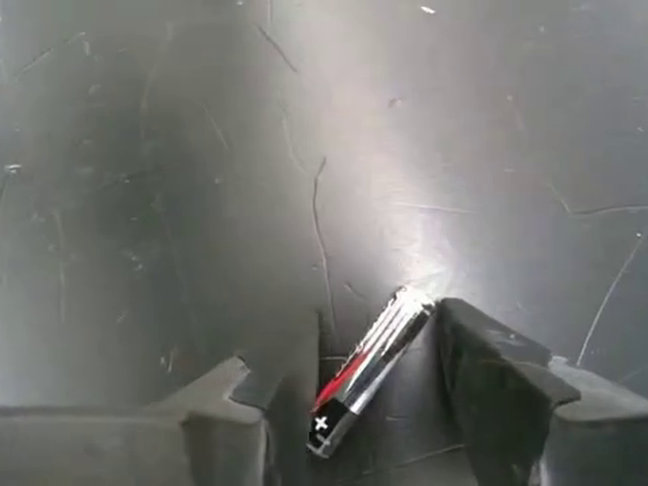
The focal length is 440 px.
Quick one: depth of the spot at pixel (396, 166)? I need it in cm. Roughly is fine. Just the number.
10

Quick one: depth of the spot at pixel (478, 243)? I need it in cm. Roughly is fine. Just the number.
9

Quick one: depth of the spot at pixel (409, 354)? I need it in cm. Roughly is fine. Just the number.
9

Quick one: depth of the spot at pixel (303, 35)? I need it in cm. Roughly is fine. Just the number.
10

